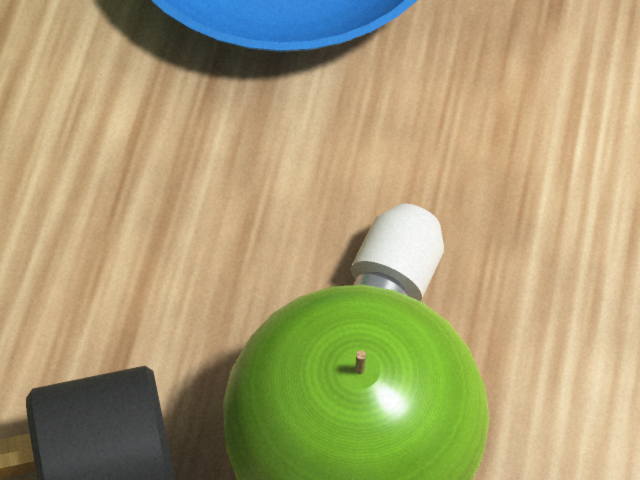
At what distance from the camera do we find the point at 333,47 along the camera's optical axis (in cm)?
57.8

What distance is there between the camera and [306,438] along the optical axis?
0.45m

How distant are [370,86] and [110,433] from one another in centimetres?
16.5

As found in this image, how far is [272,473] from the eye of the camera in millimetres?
454

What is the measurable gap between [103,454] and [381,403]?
79 mm

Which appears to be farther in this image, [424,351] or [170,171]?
[170,171]

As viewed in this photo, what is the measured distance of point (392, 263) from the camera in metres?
0.51

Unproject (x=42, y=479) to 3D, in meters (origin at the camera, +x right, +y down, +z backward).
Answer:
(-0.076, 0.065, -0.463)

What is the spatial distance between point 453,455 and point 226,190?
139mm

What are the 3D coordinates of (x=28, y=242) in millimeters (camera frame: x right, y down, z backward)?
(-93, 1, -543)

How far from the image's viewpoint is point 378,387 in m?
0.45

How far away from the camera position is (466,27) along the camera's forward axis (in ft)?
1.91

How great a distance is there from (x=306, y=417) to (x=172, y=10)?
0.549 feet

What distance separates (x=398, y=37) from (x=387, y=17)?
0.090 feet

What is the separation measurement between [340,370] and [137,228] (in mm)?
121

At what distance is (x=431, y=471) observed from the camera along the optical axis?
0.45 metres

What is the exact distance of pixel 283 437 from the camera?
1.475ft

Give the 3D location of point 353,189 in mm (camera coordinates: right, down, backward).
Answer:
(11, -16, -553)

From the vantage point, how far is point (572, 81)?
573 mm

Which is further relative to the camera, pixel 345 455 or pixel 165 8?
pixel 165 8
